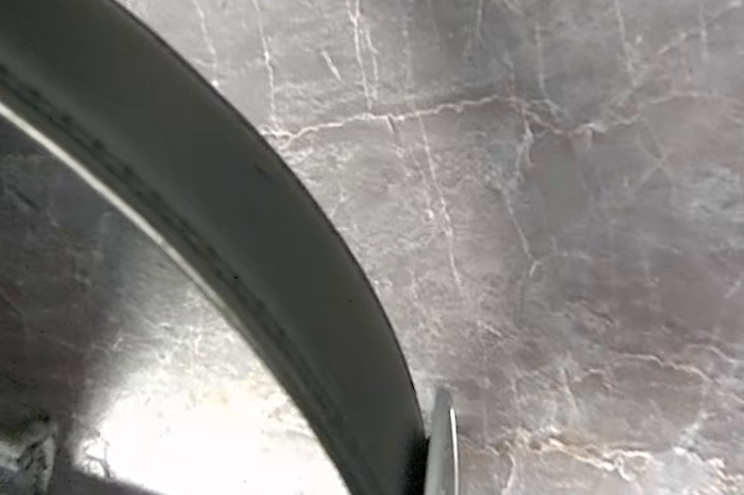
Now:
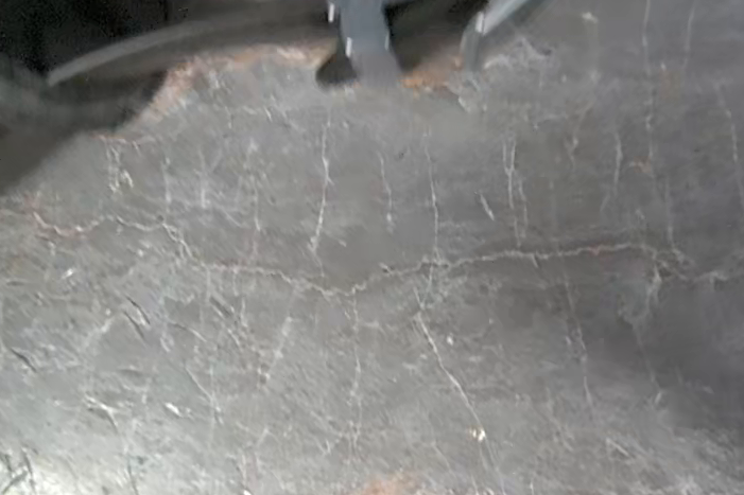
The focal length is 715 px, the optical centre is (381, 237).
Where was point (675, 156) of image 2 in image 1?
out of view
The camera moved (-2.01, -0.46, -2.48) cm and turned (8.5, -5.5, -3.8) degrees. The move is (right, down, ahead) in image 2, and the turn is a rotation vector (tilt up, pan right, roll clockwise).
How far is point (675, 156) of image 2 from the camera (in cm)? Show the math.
Match in image 1: out of view, so can't triangulate
Estimated depth: about 16.5 cm
